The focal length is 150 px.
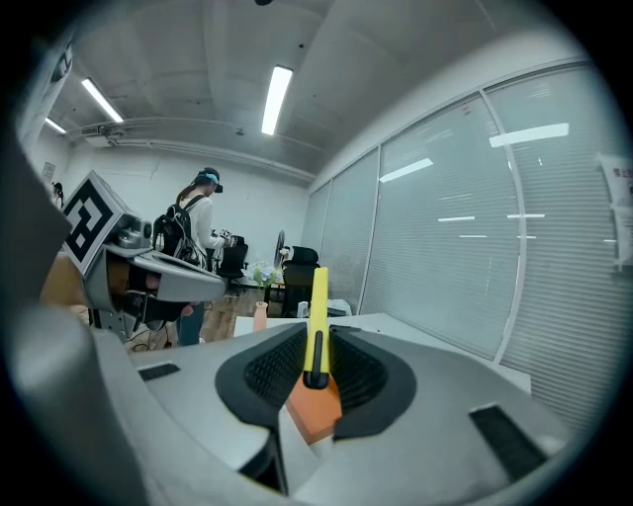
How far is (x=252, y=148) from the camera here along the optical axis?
2.818 metres

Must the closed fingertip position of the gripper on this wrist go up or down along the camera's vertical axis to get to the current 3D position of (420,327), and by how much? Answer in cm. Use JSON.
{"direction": "down", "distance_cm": 44.2}

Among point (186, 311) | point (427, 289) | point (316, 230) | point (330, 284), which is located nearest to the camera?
point (186, 311)

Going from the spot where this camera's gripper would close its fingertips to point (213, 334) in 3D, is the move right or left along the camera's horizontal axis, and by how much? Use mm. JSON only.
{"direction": "left", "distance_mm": 1176}

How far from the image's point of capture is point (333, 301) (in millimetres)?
1502

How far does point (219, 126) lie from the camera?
2.362 meters

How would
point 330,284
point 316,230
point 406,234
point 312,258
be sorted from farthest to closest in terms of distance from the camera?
point 316,230 > point 330,284 > point 312,258 > point 406,234

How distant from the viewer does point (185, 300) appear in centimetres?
11.6

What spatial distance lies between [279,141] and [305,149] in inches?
23.68

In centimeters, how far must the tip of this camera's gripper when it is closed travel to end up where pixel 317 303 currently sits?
1.9

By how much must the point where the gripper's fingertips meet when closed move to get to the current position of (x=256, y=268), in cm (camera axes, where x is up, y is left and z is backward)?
(-2.1, 22.5, -44.8)

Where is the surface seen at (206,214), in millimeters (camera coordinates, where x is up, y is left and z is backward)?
(273, 868, -1004)

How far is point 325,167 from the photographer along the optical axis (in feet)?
8.838

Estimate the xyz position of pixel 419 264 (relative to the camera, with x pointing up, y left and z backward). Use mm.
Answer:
(-100, -692, -873)

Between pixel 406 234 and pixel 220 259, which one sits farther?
pixel 220 259

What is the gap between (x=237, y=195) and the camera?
119.76 inches

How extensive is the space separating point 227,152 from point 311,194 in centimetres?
197.5

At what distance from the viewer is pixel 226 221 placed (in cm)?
296.9

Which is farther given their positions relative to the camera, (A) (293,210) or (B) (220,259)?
(A) (293,210)

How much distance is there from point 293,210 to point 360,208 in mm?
2185

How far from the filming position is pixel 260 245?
3.218 m

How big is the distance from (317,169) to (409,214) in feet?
8.721

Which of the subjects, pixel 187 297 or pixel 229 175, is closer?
pixel 187 297

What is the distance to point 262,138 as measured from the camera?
2.716 m

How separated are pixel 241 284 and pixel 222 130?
3561mm

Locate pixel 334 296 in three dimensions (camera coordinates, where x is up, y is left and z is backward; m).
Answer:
(-0.581, -0.228, -1.758)

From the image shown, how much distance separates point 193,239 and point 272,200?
258.0 cm
